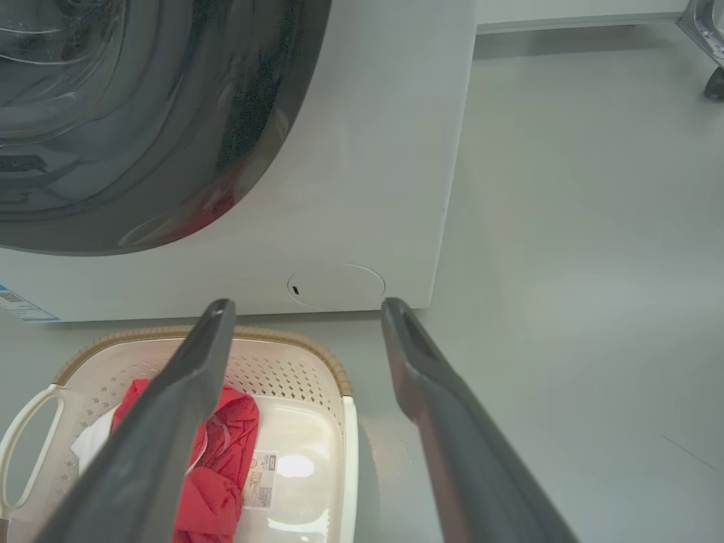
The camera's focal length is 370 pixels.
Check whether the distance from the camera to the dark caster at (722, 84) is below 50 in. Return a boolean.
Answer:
true
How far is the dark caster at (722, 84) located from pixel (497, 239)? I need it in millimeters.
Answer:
approx 541 mm
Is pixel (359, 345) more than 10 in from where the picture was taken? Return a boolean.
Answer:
true
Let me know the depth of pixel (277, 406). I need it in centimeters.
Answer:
It's about 41.9 cm away.
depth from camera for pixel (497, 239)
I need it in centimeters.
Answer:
Somewhere near 56.5 cm.
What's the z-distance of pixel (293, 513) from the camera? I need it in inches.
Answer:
Approximately 14.0 in.
